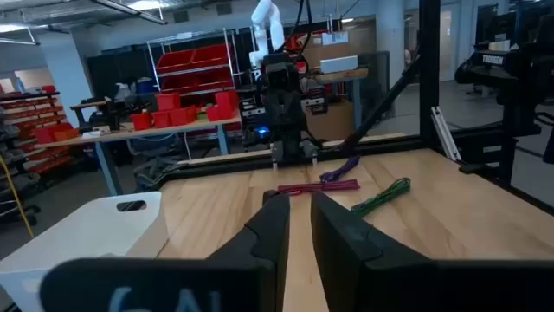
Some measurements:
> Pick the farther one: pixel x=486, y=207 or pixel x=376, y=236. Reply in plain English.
Pixel x=486, y=207 is further.
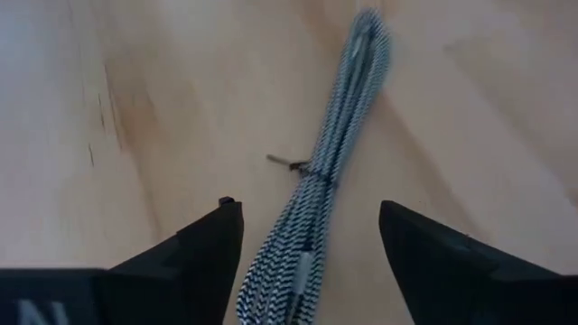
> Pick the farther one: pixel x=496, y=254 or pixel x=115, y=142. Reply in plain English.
Pixel x=115, y=142 is further.
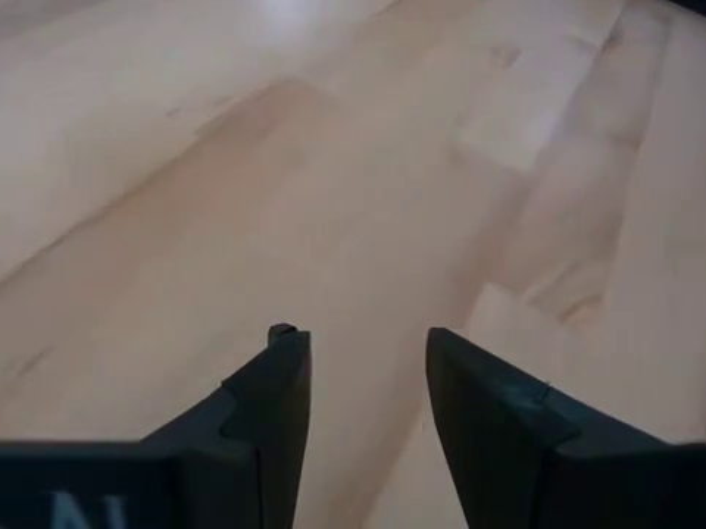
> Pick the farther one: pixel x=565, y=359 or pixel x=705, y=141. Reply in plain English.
Pixel x=705, y=141 is further.
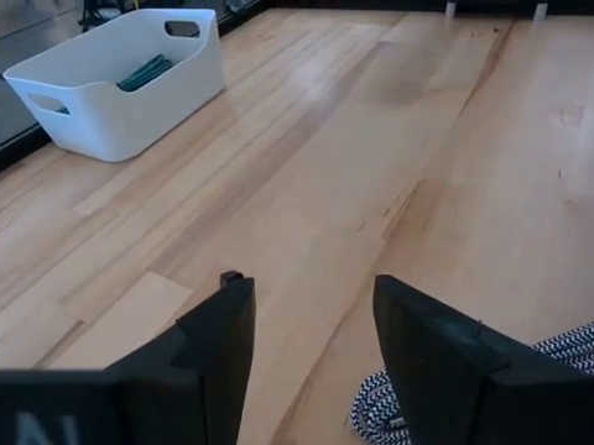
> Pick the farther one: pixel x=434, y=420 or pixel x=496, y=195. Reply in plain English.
Pixel x=496, y=195 is further.
